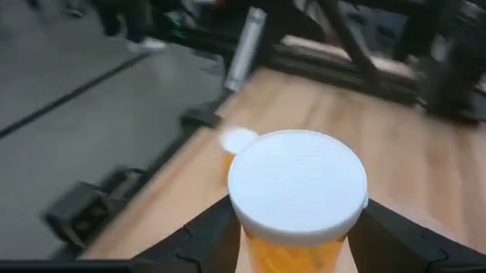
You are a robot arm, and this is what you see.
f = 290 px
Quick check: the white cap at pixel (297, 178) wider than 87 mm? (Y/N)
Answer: N
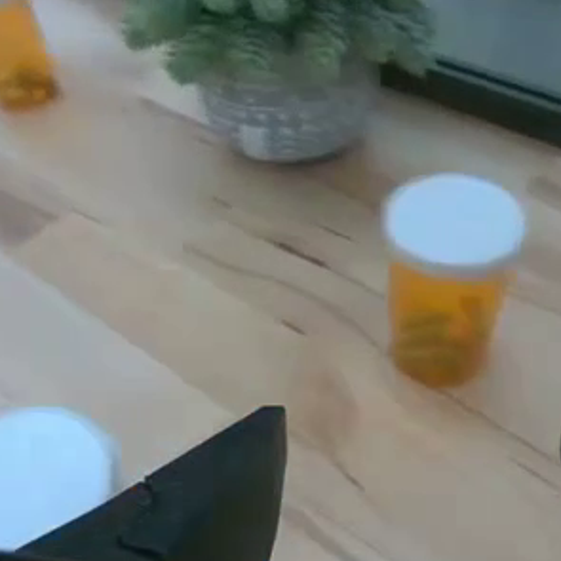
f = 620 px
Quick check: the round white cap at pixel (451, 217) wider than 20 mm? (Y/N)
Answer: Y
